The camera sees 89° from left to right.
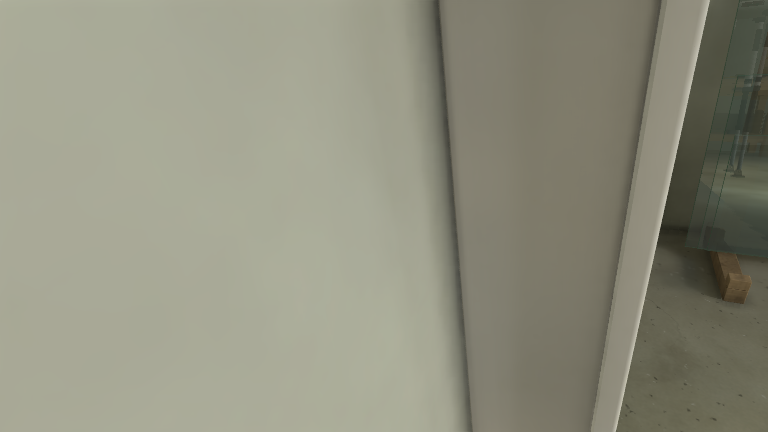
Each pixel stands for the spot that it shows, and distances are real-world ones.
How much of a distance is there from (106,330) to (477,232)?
0.780 feet

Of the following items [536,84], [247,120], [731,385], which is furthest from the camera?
[731,385]

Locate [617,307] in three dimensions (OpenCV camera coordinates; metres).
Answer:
(0.138, 0.054, 0.234)

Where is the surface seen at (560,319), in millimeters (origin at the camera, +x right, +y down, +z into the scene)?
(130, 76, 291)

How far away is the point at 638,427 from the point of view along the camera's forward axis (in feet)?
3.579

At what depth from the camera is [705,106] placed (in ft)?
5.023

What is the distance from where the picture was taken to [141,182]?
90 millimetres

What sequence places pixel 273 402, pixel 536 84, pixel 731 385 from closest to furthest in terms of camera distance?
pixel 273 402 < pixel 536 84 < pixel 731 385

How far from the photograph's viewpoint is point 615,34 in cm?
19.1

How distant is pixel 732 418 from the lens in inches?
42.25

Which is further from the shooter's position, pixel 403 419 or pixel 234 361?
pixel 403 419

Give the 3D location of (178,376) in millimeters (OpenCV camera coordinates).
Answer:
(-54, 42, 104)

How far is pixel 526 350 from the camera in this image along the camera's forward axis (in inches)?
12.69

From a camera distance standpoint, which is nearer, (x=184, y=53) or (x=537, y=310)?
(x=184, y=53)

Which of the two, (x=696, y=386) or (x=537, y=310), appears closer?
(x=537, y=310)

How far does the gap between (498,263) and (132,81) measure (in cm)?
25.6

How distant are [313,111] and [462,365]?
294mm

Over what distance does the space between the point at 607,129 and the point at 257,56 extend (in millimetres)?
186

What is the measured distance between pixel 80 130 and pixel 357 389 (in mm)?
157

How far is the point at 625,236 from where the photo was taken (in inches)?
8.66

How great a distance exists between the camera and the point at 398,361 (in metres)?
0.230

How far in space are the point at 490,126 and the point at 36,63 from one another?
0.706 ft

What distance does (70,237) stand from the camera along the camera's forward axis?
7.9 centimetres
